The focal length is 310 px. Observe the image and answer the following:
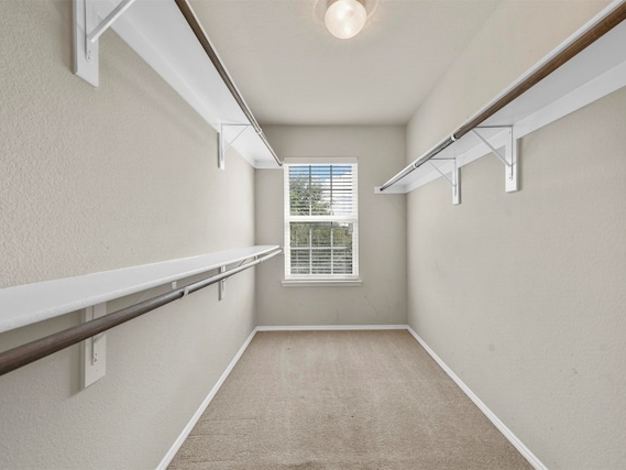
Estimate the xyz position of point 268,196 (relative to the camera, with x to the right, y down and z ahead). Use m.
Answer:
(-0.49, -0.44, 3.58)

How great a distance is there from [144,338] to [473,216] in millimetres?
1933

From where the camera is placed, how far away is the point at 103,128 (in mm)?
1070

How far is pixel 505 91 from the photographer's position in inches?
44.1

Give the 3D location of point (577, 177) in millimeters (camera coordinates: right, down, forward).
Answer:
(1027, -222, 1191)

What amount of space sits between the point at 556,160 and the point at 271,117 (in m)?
2.68

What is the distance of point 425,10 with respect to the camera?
1.72 meters

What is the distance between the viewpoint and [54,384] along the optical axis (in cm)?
88

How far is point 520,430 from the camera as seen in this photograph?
153 centimetres

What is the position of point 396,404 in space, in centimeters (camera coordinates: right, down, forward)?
(53, 108, 198)

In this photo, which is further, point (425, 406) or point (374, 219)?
point (374, 219)

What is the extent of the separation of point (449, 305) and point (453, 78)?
170 cm

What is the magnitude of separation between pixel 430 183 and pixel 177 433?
2546 millimetres

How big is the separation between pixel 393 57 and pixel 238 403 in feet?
8.35

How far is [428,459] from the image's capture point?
1.51m

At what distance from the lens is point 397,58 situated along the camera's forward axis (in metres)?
2.20

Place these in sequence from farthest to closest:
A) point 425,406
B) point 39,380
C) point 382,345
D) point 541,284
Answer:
point 382,345 → point 425,406 → point 541,284 → point 39,380

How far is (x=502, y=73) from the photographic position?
66.1 inches

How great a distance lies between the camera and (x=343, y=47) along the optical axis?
2073mm

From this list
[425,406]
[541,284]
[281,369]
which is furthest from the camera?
[281,369]

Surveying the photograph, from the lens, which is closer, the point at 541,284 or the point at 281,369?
the point at 541,284

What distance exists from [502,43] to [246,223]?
242 cm

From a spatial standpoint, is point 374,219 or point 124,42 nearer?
point 124,42
